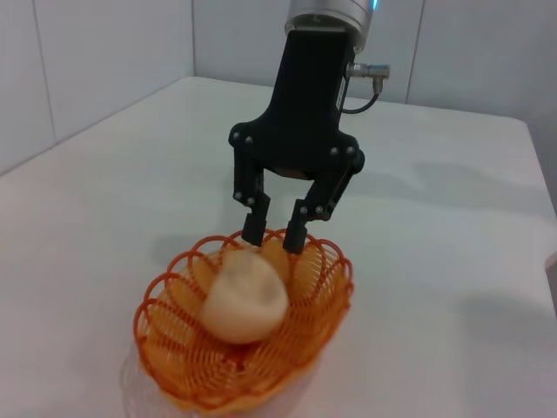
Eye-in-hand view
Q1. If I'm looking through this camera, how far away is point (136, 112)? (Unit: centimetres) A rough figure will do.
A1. 79 cm

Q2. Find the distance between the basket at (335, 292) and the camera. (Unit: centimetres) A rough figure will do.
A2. 39 cm

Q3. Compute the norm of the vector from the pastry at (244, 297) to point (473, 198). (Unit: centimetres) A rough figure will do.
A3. 36 cm

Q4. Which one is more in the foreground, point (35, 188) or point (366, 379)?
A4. Point (366, 379)

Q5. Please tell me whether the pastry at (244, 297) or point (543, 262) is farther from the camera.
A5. Point (543, 262)

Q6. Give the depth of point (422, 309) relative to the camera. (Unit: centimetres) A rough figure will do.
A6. 42 cm

